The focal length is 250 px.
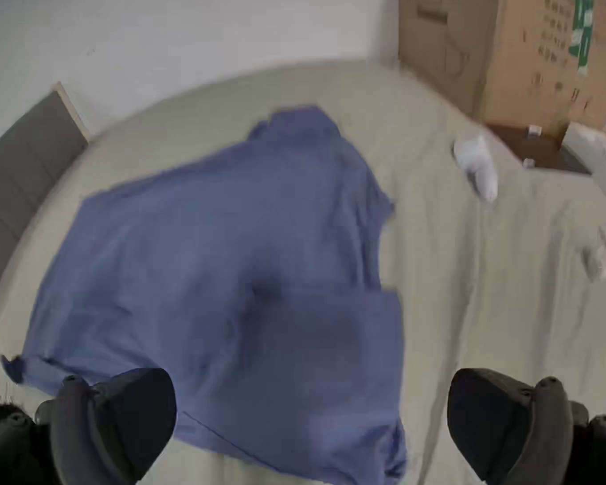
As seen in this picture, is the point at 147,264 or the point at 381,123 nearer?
the point at 147,264

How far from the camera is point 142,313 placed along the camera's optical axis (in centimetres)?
26.5

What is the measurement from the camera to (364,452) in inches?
6.16

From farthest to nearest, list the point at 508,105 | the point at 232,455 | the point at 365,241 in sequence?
the point at 508,105 → the point at 365,241 → the point at 232,455

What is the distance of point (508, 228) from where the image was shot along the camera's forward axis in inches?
10.58

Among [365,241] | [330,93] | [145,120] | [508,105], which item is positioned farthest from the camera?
[145,120]

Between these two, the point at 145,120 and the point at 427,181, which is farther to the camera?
the point at 145,120

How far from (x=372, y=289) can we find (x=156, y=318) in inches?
9.87

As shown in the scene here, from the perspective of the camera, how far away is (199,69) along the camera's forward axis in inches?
32.62

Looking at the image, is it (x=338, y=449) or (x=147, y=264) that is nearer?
(x=338, y=449)

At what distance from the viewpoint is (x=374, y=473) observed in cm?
14.2

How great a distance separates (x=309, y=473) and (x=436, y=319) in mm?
189

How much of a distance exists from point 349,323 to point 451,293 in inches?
4.57

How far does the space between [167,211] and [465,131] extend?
0.58 m

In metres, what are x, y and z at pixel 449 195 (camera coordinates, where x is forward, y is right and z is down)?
(0.315, 0.207, -0.069)

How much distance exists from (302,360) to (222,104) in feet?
2.35

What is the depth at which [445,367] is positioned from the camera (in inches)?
7.53

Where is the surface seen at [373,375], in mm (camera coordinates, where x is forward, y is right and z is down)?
(194, 61, 115)

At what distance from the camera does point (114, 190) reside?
46.9 centimetres

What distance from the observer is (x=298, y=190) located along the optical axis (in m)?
0.35

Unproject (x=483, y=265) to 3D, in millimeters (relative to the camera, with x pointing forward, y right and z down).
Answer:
(246, 212, 25)

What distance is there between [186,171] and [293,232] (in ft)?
0.89

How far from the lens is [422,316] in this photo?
22.6cm
